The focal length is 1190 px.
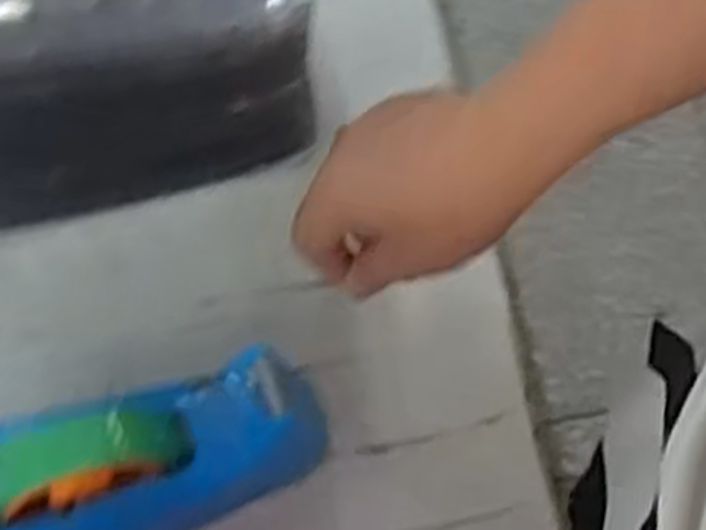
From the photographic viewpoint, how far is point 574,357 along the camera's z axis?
1379 millimetres

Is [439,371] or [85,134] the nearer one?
[85,134]

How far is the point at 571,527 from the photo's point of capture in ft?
2.086

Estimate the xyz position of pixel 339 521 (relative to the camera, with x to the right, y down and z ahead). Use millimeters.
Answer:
(-7, 138, 643)

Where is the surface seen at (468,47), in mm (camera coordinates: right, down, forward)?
(147, -277, 1502)

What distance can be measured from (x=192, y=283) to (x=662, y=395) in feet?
0.934

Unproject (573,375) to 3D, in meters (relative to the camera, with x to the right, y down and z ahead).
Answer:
(0.257, 0.129, 1.374)

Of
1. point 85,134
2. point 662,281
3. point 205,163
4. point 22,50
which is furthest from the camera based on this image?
point 662,281

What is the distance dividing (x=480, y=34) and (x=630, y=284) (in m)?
0.374

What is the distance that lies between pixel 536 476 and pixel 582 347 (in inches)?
29.78

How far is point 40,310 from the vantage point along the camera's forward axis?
669mm

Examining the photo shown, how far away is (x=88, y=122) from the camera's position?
0.561m

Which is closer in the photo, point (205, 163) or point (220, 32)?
point (220, 32)

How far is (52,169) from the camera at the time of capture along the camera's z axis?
595 millimetres

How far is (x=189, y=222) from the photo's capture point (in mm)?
691

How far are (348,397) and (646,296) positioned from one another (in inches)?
32.23

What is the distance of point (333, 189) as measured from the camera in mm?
552

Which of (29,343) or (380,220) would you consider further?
(29,343)

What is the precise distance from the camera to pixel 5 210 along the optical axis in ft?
2.073

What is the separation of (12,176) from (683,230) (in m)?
1.002

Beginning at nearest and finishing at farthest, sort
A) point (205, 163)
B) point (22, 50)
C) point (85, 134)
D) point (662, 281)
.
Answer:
point (22, 50)
point (85, 134)
point (205, 163)
point (662, 281)

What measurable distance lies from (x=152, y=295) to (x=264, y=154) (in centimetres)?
10.5

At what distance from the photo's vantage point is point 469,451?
2.141ft
